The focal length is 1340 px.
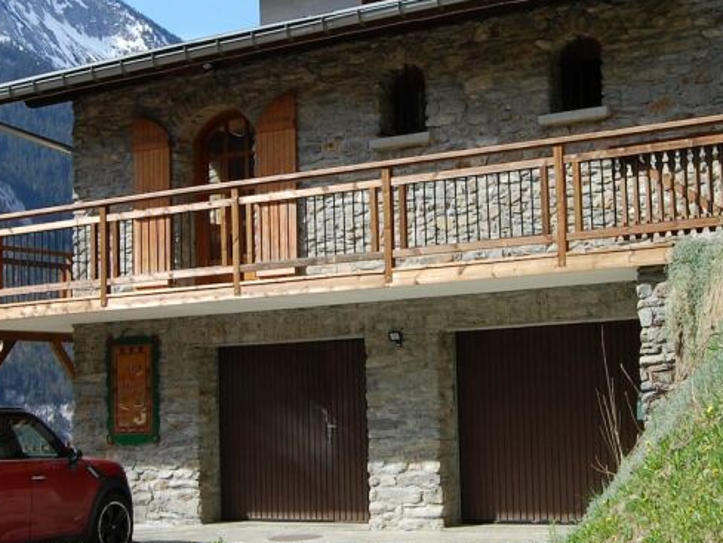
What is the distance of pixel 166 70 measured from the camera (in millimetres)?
15612

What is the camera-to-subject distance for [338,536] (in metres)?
14.0

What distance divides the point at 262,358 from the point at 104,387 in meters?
2.07

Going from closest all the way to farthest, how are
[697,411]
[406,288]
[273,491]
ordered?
[697,411], [406,288], [273,491]

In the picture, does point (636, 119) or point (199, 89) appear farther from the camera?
point (199, 89)

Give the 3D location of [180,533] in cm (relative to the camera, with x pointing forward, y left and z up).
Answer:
(1489, 199, -286)

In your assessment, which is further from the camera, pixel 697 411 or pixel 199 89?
pixel 199 89

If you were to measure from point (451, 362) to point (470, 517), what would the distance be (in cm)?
166

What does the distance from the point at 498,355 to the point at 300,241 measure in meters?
2.66

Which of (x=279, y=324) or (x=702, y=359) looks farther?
(x=279, y=324)

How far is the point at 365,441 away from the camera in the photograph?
15.2 metres

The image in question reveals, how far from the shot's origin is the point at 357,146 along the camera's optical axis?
50.0 feet

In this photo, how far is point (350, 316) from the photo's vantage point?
48.5 ft

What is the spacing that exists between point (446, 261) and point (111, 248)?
5.05m

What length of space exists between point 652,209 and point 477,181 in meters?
2.29

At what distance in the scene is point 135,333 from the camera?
16.1m

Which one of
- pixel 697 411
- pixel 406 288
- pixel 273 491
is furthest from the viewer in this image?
pixel 273 491

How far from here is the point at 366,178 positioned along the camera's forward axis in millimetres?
15171

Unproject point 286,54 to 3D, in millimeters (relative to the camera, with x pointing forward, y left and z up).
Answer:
(15704, 880, 2556)

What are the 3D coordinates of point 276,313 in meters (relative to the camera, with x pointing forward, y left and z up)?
(15.23, 0.96, -0.47)

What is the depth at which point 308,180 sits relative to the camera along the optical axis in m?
15.4

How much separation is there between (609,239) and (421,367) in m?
2.86

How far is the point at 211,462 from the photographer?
15867 millimetres
